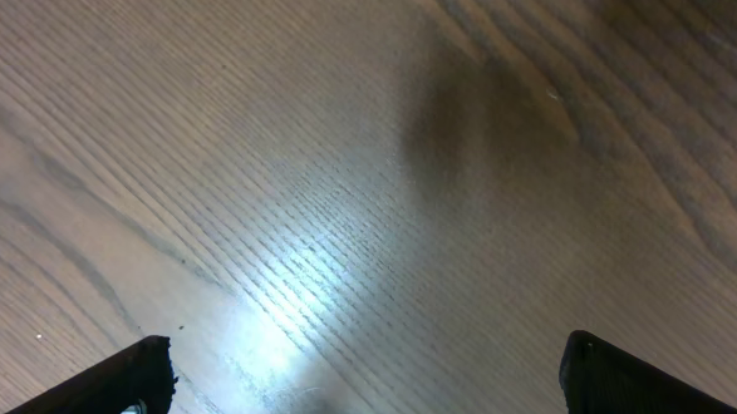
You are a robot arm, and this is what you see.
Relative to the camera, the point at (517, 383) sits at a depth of 8.5 in.
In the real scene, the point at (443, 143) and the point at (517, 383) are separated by 5.2 in, point to point.
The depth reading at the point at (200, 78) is 8.5 in.
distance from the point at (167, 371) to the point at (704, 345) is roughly 9.4 in
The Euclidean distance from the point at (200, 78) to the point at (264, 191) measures 2.7 in.
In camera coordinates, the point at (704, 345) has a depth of 7.9 in.
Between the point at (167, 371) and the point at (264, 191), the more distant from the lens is the point at (264, 191).
